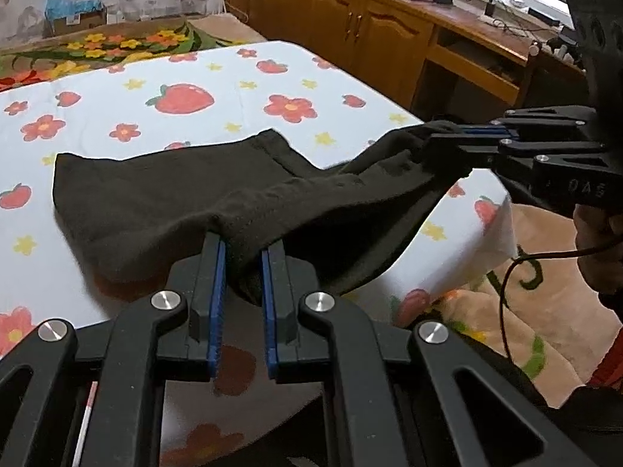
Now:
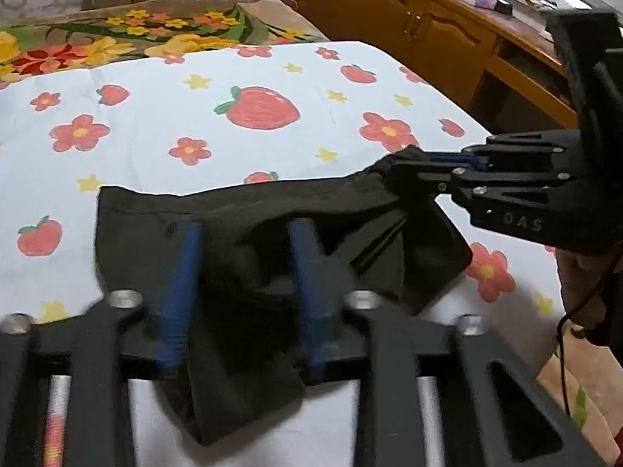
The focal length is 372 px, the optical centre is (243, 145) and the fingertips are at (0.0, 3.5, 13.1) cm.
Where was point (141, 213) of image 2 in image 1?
[87, 171]
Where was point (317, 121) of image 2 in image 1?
[228, 104]
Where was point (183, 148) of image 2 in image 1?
[119, 131]
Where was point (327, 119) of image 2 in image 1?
[237, 102]
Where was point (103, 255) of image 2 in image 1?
[60, 200]
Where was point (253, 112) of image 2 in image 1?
[176, 102]
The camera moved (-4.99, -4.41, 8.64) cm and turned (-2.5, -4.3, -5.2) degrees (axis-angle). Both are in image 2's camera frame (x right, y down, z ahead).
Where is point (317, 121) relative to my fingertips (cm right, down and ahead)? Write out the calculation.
In image 1: (228, 104)
Lens distortion: small
Corrected for the turn = (228, 104) rotated by (2.5, 4.3, 5.2) degrees = (260, 88)
Parallax in x = 260 - 317 = -57 px
Pixels from centre = 260 - 243 = 17 px
Depth = (focal length * move right - pixels from centre * move ahead) / parallax = (372 * (-4.99) - 17 * 8.64) / (-57) = (-1856.28 - 146.88) / (-57) = -2003.16 / (-57) = 35.1 cm
Right of the camera = (x - centre x) * depth / focal length = (317 - 243) * 35.1 / 372 = 7.0 cm
Down from the camera = (y - centre y) * depth / focal length = (121 - 145) * 35.1 / 372 = -2.3 cm
Offset = (right, down, depth) - fingertips = (7.0, -2.3, 35.1) - (0.0, 3.5, 13.1) = (7.0, -5.8, 22.0) cm
Between the fingers? no
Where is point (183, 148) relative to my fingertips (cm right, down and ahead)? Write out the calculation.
In image 1: (119, 131)
Lens distortion: small
Corrected for the turn = (119, 131) rotated by (2.5, 4.3, 5.2) degrees = (151, 105)
Parallax in y = 105 - 148 = -43 px
Pixels from centre = 105 - 145 = -40 px
Depth = (focal length * move down - pixels from centre * move ahead) / parallax = (372 * (-4.41) - (-40) * 8.64) / (-43) = (-1640.52 - (-345.6)) / (-43) = -1294.92 / (-43) = 30.1 cm
Right of the camera = (x - centre x) * depth / focal length = (183 - 243) * 30.1 / 372 = -4.9 cm
Down from the camera = (y - centre y) * depth / focal length = (148 - 145) * 30.1 / 372 = 0.2 cm
Offset = (right, down, depth) - fingertips = (-4.9, 0.2, 30.1) - (0.0, 3.5, 13.1) = (-4.9, -3.3, 17.0) cm
Between the fingers? no
